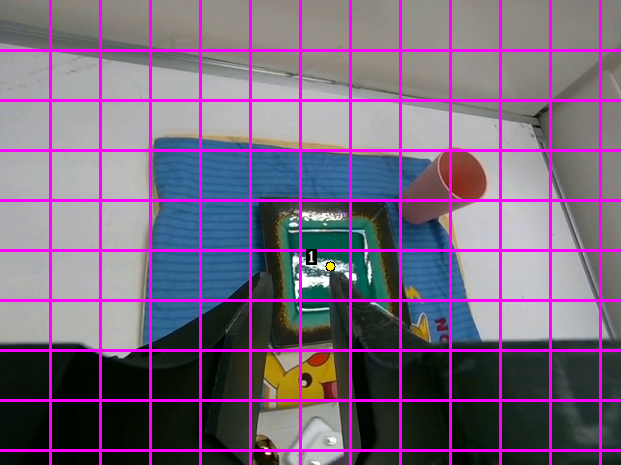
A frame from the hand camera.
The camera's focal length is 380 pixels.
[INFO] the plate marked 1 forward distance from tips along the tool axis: 9.1 inches.
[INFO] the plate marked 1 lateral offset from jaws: 1.2 inches to the right.
